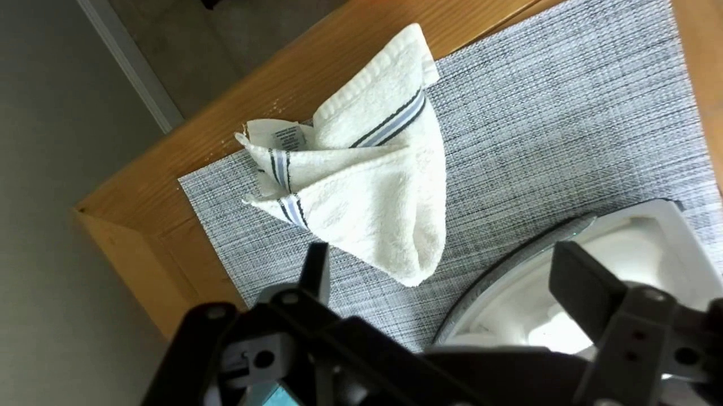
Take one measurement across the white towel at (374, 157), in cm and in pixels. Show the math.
Real size ~ 15.6 cm
Opposite edges: (258, 166), (443, 153)
Apparent size = sqrt((443 - 258)**2 + (166 - 153)**2) = 185 px
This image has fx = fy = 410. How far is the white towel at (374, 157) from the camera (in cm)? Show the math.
Distance from the camera = focal length * real size / apparent size = 410 * 15.6 / 185 = 34.6 cm
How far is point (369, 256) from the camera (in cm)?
36.4
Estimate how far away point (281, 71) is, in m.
0.38
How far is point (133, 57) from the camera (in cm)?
108.2
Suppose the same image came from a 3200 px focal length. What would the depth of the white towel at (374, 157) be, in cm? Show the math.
Distance from the camera = focal length * real size / apparent size = 3200 * 15.6 / 185 = 269.8 cm
